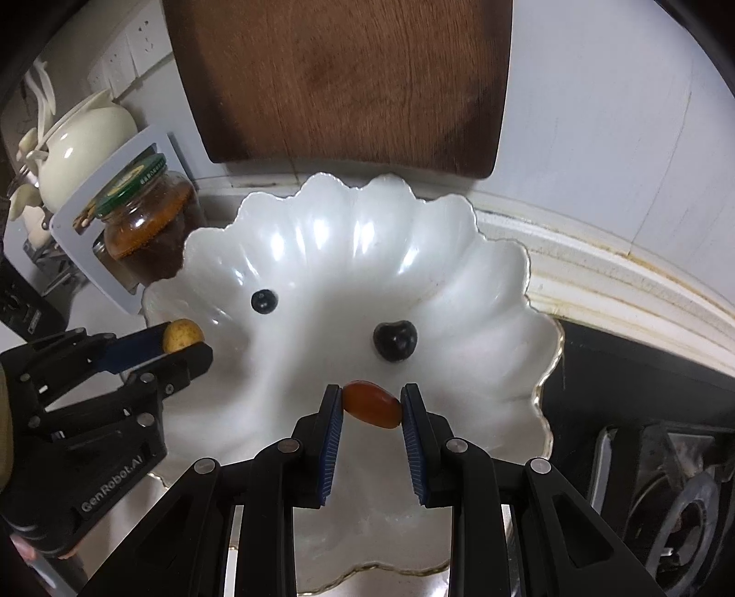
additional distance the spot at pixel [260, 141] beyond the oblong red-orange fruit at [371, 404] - 84 mm.
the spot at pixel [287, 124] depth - 175 mm.
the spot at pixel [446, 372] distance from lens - 184 mm.
